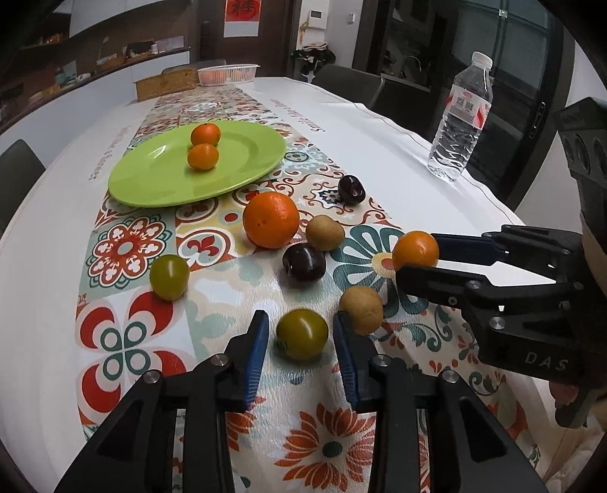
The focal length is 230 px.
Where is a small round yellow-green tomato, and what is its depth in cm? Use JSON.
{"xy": [302, 332], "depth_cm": 11.0}
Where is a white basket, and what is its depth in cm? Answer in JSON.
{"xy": [224, 74], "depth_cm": 66.9}
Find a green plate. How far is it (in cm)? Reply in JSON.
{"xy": [154, 175], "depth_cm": 22.0}
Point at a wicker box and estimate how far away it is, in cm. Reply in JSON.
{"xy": [184, 79], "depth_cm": 63.0}
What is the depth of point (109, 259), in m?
0.149
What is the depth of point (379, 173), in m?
0.275
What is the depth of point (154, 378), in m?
0.061
